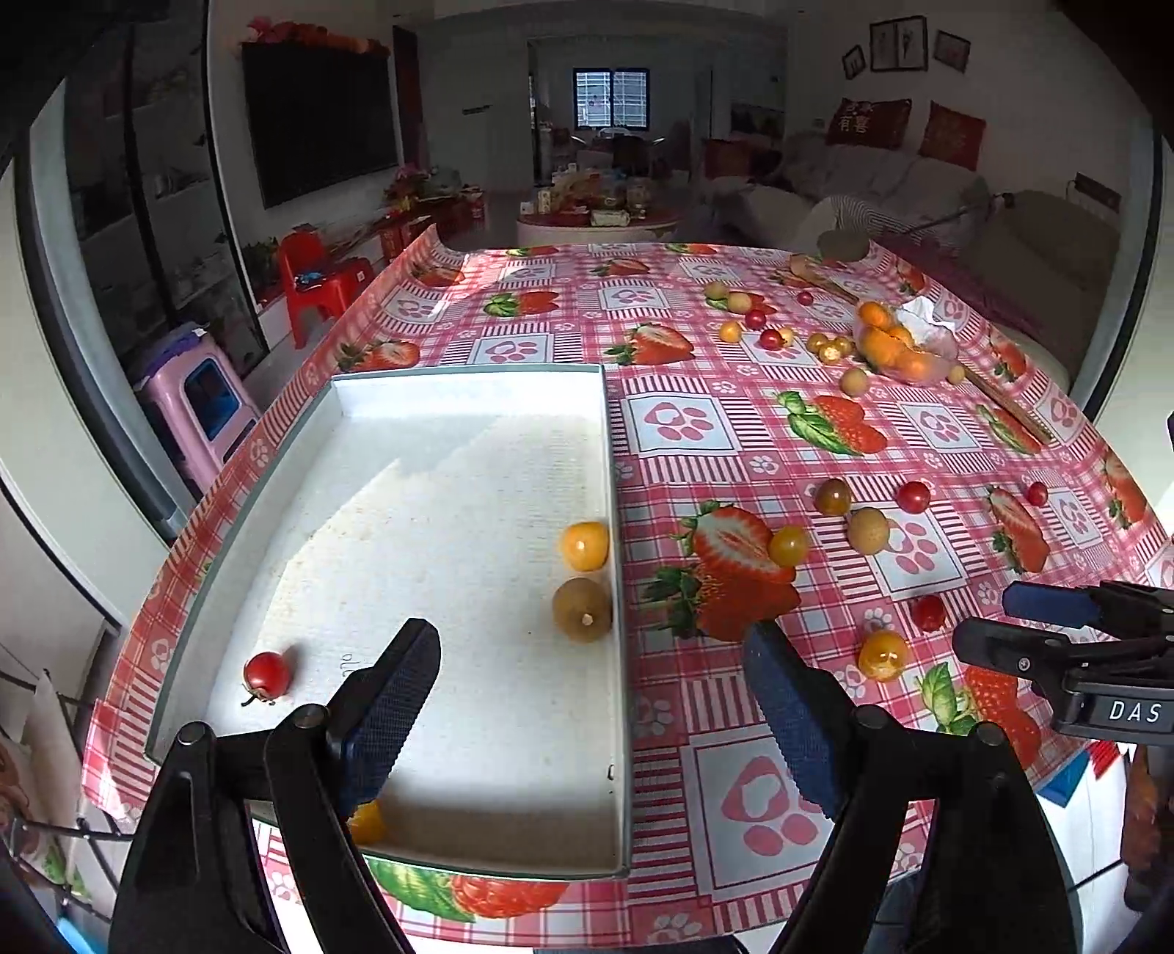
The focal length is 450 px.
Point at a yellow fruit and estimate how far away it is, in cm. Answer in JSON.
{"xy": [585, 541], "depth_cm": 21.0}
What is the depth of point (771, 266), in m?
0.604
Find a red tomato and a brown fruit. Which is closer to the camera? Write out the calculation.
Red tomato: pixel (915, 494), depth: about 23.6 cm
Brown fruit: pixel (580, 604), depth: about 18.3 cm
Comparison: 18.3 < 23.6
Closer to the camera: brown fruit
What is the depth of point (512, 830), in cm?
13.4
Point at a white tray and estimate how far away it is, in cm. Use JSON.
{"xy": [425, 492], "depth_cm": 25.7}
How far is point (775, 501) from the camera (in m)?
0.257
